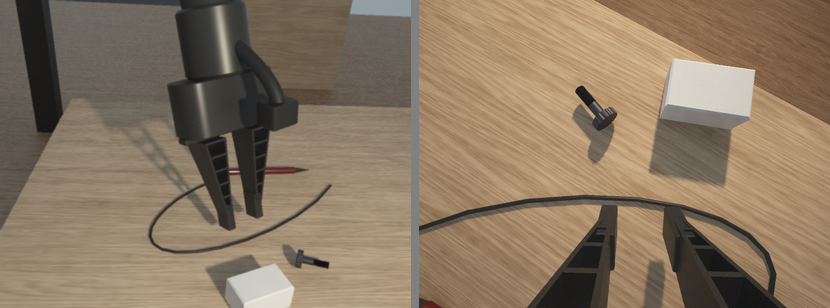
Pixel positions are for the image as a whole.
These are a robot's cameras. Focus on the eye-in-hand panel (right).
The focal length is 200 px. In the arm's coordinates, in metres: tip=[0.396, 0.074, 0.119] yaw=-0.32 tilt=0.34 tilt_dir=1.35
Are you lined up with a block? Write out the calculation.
Block: at (707, 94)
Where the gripper would land: (639, 214)
Offset right in the image ≈ 0.040 m
Offset up in the image ≈ 0.080 m
Image right, in the arm's axes = (cos(yaw), sin(yaw)) = (cos(-0.32), sin(-0.32)) = (0.949, -0.315)
Image up, in the arm's axes = (-sin(yaw), cos(yaw)) = (0.315, 0.949)
Move = offset right × image right + offset up × image up = 0.040 × (0.949, -0.315) + 0.080 × (0.315, 0.949) = (0.063, 0.063) m
Goal = tip + move = (0.396, 0.074) + (0.063, 0.063) = (0.459, 0.137) m
Length of the move = √(0.063² + 0.063²) = 0.089 m
Lined up (within 0.02 m)? 0.089 ≥ 0.02, so no
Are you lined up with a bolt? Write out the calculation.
Bolt: at (602, 116)
Where the gripper would land: (639, 214)
Offset right in the image ≈ -0.027 m
Offset up in the image ≈ 0.068 m
Image right, in the arm's axes = (cos(yaw), sin(yaw)) = (cos(-0.32), sin(-0.32)) = (0.949, -0.315)
Image up, in the arm's axes = (-sin(yaw), cos(yaw)) = (0.315, 0.949)
Move = offset right × image right + offset up × image up = -0.027 × (0.949, -0.315) + 0.068 × (0.315, 0.949) = (-0.004, 0.073) m
Goal = tip + move = (0.396, 0.074) + (-0.004, 0.073) = (0.392, 0.147) m
Length of the move = √((-0.004)² + 0.073²) = 0.073 m
Lined up (within 0.02 m)? 0.073 ≥ 0.02, so no
